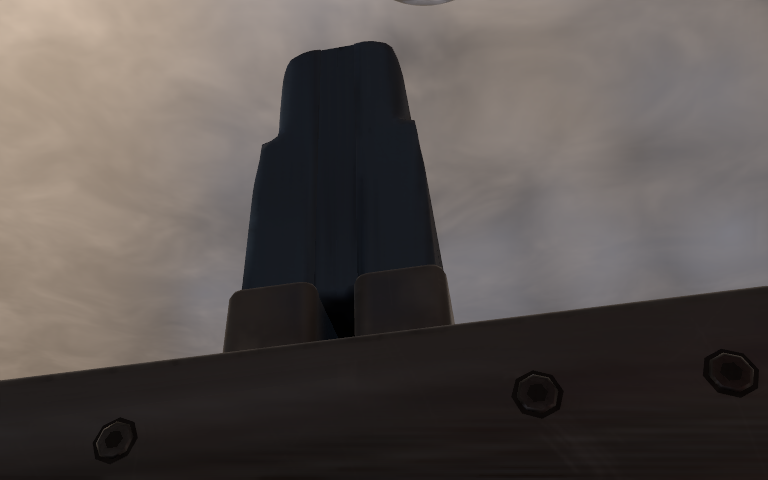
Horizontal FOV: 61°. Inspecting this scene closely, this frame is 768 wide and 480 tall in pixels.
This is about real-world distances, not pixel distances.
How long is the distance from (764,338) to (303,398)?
0.045 meters

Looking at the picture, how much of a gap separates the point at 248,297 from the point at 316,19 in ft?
0.705

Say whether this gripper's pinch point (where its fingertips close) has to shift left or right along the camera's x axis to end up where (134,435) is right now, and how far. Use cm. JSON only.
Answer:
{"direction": "left", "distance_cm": 2.1}

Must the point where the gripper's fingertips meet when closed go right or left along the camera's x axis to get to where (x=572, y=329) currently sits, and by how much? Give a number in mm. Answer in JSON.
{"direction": "right", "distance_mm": 24}

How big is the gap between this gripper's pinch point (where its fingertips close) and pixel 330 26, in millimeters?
162

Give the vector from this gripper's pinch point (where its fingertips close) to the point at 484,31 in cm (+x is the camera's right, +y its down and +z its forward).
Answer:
(4.8, -6.7, 15.1)

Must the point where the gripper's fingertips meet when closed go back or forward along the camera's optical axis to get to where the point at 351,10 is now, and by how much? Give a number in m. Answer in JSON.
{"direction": "forward", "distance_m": 0.140}

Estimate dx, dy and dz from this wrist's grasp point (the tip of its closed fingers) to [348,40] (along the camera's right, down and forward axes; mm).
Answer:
(-11, -63, 153)

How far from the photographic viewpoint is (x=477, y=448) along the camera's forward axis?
0.198 feet

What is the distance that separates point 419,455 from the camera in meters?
0.061

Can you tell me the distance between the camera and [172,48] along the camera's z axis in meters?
0.283

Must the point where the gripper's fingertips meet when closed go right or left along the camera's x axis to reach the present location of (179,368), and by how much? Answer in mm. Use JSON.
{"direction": "left", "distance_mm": 18}

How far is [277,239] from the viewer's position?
0.088m

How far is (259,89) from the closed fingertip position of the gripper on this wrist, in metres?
0.190

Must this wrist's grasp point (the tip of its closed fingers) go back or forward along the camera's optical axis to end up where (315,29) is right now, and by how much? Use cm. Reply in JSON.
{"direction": "forward", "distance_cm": 14.7}

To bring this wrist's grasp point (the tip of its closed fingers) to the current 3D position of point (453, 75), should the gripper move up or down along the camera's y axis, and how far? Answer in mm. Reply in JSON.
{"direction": "up", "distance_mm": 53}

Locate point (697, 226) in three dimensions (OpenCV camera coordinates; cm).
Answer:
(20.1, -0.9, 41.7)

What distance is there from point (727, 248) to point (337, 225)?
42.6cm

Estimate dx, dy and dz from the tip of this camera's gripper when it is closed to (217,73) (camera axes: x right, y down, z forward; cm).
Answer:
(-7.1, -5.3, 16.7)

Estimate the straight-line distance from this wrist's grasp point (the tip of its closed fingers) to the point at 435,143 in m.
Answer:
0.216
